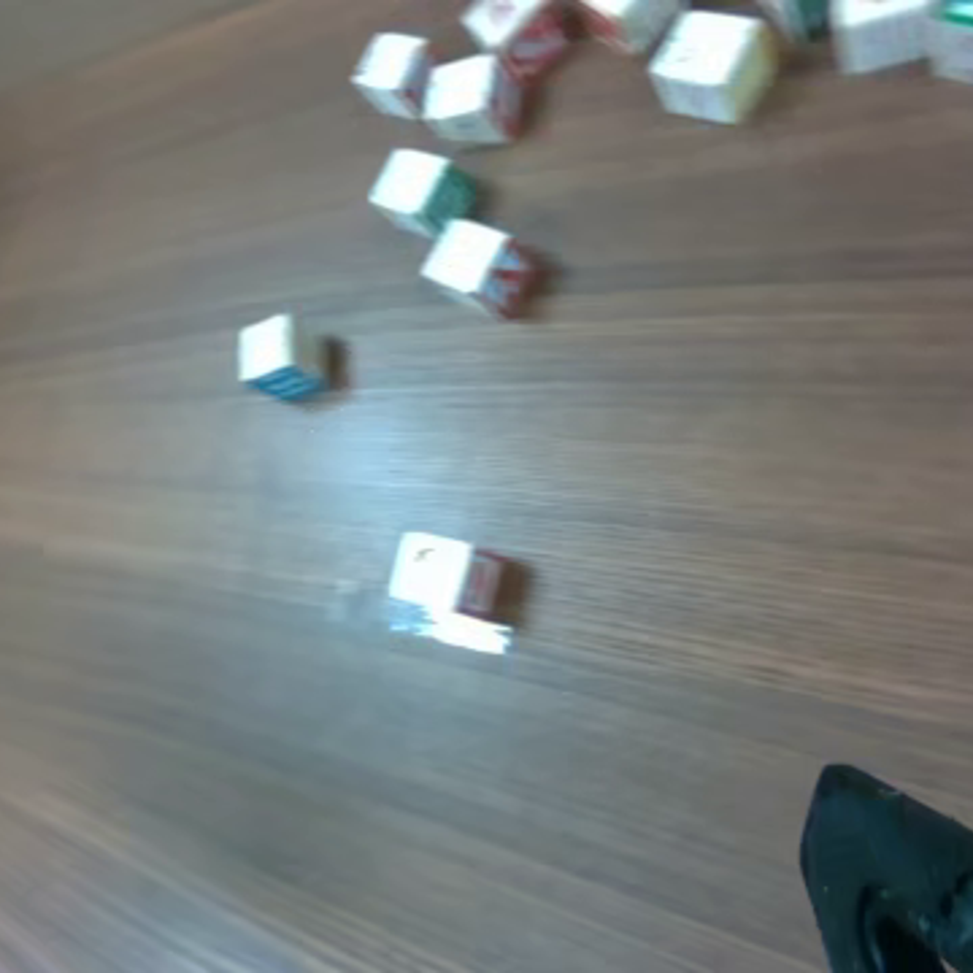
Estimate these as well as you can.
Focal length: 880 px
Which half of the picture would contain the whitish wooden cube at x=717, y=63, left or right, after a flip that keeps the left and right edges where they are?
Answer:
right
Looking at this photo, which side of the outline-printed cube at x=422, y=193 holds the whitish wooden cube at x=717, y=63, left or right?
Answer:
right
